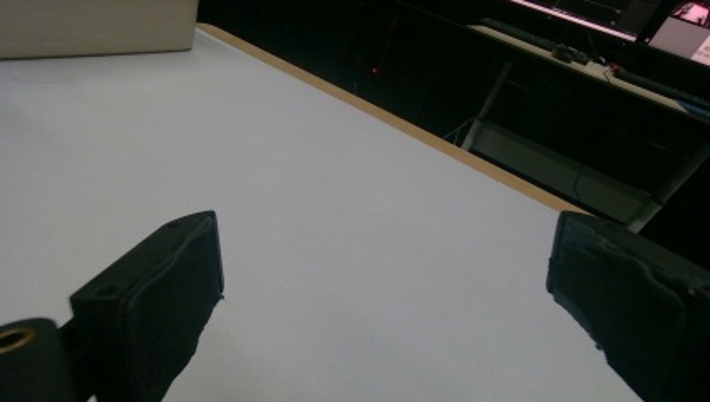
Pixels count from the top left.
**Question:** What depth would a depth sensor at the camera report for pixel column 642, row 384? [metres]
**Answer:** Roughly 0.065 m.

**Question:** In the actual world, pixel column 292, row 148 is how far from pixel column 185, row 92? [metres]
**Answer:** I get 0.136 m.

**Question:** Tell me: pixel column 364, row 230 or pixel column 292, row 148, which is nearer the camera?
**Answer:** pixel column 364, row 230

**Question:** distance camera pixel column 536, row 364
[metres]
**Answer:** The depth is 0.220 m.

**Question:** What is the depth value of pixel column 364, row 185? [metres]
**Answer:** Around 0.333 m.

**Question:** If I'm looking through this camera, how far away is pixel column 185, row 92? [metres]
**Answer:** The depth is 0.380 m.

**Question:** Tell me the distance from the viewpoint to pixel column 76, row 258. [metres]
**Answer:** 0.190 m from the camera.

